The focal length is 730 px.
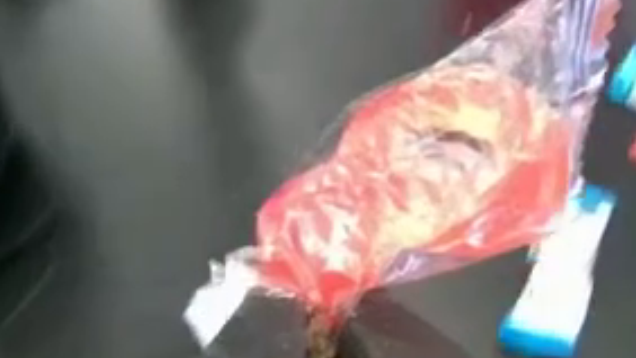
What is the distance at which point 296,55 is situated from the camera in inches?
18.84

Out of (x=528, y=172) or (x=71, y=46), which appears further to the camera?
(x=71, y=46)

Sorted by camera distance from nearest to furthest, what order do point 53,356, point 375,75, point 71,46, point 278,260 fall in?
point 278,260 → point 53,356 → point 375,75 → point 71,46

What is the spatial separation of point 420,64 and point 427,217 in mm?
369

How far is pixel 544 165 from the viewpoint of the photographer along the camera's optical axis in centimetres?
11.5

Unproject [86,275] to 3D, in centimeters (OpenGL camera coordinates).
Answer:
(-12.6, -5.3, -38.7)

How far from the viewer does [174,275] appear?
0.384 meters

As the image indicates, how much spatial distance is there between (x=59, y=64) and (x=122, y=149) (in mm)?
99

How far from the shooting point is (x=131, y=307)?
0.374 metres

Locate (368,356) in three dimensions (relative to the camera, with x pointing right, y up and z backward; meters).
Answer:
(0.005, -0.019, -0.079)

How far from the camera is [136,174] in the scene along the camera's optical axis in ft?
1.401

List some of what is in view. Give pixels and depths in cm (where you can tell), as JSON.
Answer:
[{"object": "matte black counter", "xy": [111, 169], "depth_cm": 43.0}, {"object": "crinkly red clear-ended candy packet", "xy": [438, 190]}]

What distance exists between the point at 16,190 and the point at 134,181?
73 mm

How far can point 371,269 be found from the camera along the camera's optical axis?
10.1 cm

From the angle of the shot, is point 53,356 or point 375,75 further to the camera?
point 375,75

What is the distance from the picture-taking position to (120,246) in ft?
1.302

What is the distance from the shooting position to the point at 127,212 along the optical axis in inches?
16.15

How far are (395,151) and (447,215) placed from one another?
0.042 feet
